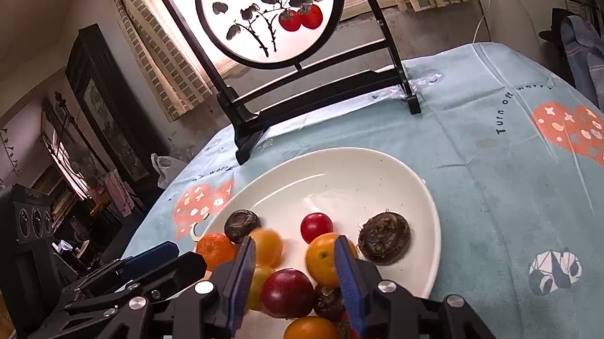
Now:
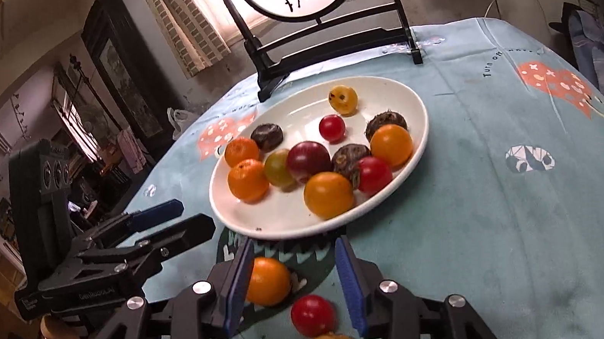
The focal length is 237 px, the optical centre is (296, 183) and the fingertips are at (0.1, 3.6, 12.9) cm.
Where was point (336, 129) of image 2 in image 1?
[322, 230]
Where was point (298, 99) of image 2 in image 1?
[278, 174]
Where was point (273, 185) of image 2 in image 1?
[250, 306]
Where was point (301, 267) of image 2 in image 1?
out of view
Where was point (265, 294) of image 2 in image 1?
out of view
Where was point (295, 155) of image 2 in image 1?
[271, 291]
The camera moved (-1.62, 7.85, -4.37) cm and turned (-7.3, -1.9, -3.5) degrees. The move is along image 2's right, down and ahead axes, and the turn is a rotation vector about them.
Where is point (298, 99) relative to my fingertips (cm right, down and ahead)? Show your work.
Same point in image 1: (278, 174)
Lens distortion: too large to triangulate
Depth ≈ 34.3 cm
Right of the camera ≈ 0.3 cm
Down from the camera ≈ -12.7 cm
From the fingertips = (right, down, depth) − fingertips = (0.3, -12.7, 34.3) − (0.1, 3.6, 12.9) = (0.2, -16.3, 21.4) cm
Is that point where the fingertips would close? no
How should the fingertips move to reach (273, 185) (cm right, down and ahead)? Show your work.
Same point in image 1: (250, 306)
Lens distortion: too large to triangulate
Depth ≈ 23.9 cm
Right of the camera = (x − centre x) × depth / focal length = (273 − 296) × 23.9 / 237 = -2.3 cm
Down from the camera = (y − centre y) × depth / focal length = (185 − 183) × 23.9 / 237 = 0.2 cm
From the fingertips = (right, down, depth) − fingertips = (-2.3, 0.2, 23.9) − (0.1, 3.6, 12.9) = (-2.4, -3.4, 11.0) cm
Is that point where the fingertips would close? no
